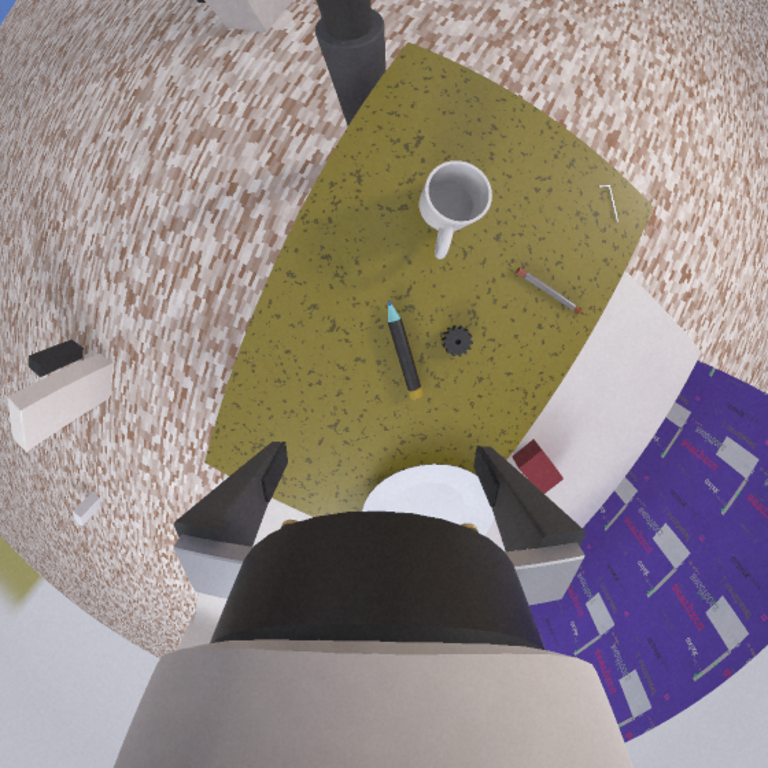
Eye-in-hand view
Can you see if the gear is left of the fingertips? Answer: No.
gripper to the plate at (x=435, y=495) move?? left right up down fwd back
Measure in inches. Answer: Right 3.1 inches, down 9.9 inches and forward 11.8 inches.
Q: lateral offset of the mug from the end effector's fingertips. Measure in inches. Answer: Right 3.3 inches.
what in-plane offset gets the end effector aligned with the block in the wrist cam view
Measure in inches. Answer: Right 8.6 inches and down 7.3 inches.
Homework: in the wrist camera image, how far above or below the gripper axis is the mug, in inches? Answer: Up 6.3 inches.
